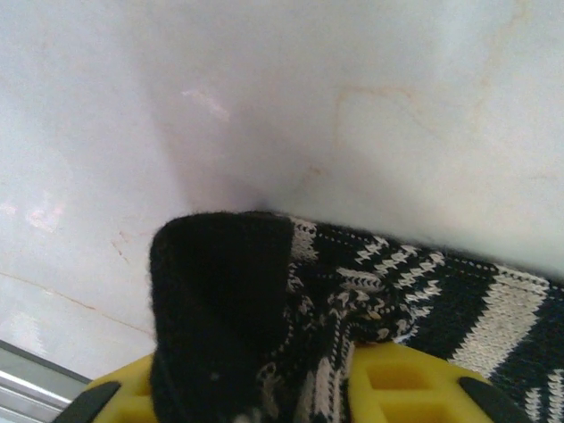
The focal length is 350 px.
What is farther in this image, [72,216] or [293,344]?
[72,216]

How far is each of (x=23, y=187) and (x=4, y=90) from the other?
2.6cm

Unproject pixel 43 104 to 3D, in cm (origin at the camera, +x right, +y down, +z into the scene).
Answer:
(-5.1, -2.3, 7.4)

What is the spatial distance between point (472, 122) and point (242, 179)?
0.154 ft

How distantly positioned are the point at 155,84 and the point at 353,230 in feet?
0.173

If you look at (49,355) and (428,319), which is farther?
(49,355)

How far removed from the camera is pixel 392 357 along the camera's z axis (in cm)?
7.2

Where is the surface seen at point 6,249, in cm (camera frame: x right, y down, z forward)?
(-8.4, 1.2, 10.5)

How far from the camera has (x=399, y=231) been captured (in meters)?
0.081

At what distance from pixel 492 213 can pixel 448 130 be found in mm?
23

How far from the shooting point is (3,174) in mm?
87

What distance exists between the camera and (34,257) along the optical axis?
0.348 feet

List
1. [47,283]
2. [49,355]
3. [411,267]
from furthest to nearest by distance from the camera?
[49,355], [47,283], [411,267]

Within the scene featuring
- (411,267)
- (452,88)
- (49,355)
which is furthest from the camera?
(49,355)

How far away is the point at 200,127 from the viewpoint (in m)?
0.072

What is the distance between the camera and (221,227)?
0.072m

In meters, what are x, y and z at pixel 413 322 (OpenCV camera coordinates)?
(0.033, 0.028, 0.087)

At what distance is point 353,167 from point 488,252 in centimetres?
3.9

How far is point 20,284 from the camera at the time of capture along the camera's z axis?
11.6 centimetres

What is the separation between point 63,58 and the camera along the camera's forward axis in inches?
2.64

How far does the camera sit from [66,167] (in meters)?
0.083

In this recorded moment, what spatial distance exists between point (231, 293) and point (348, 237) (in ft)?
0.097
